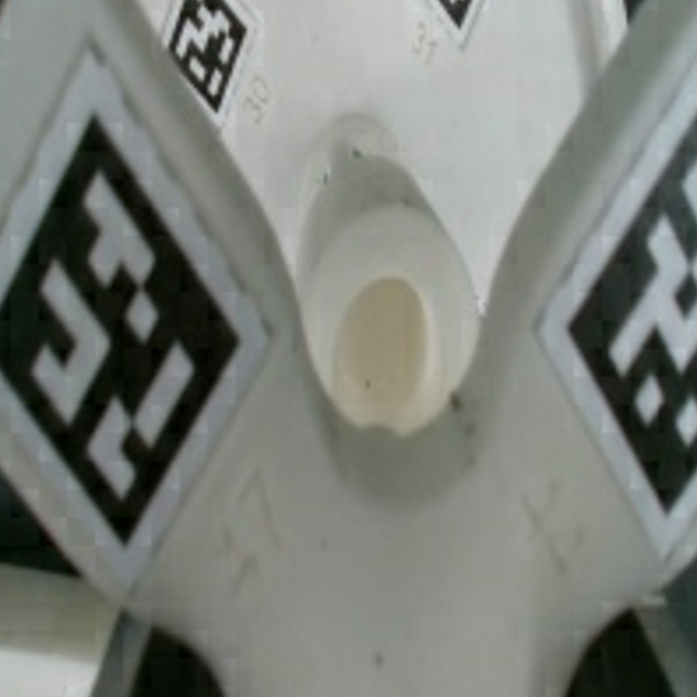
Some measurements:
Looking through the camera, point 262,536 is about 6.8cm away.
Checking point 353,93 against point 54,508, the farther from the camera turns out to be point 353,93.
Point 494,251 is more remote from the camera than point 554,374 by 15.1cm.
